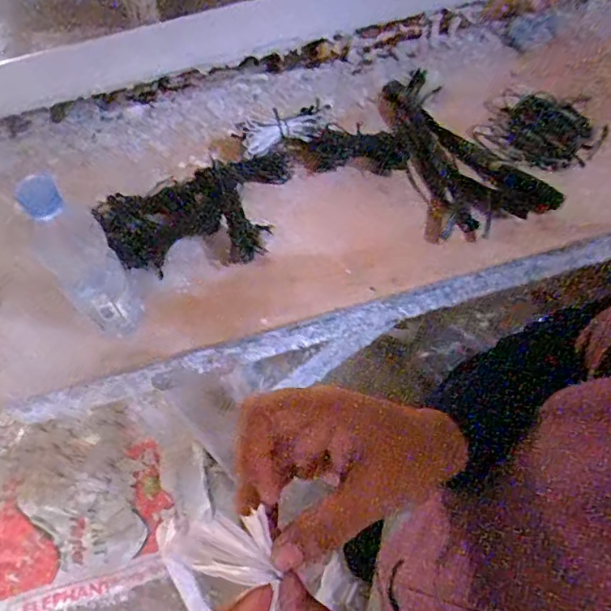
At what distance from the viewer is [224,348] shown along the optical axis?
0.65 meters

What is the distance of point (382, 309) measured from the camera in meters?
0.69

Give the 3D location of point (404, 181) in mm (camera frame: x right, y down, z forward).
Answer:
(138, -173, 729)

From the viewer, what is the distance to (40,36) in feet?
6.30

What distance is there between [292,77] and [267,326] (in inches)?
16.84

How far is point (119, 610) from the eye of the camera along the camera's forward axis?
117.5cm

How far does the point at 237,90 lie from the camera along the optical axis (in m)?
0.82

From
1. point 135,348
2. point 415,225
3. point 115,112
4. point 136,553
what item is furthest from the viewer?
point 136,553

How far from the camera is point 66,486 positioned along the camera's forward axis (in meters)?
1.28

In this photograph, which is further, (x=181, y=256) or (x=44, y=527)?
(x=44, y=527)

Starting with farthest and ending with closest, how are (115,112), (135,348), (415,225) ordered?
(115,112) → (415,225) → (135,348)

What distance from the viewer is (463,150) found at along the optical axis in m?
0.75

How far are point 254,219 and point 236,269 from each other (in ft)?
0.23

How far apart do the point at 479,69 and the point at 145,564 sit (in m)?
1.24

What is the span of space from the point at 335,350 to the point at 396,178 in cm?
25.8

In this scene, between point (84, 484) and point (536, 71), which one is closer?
point (536, 71)

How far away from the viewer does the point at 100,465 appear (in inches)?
51.55

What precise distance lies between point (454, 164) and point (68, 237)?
0.51 m

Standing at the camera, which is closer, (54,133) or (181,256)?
(181,256)

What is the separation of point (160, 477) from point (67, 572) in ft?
0.93

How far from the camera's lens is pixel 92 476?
129.8cm

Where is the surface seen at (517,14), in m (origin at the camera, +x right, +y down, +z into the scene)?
(0.336, -0.463, 0.838)

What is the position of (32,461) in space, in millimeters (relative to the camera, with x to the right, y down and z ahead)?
(-684, 390, 1298)
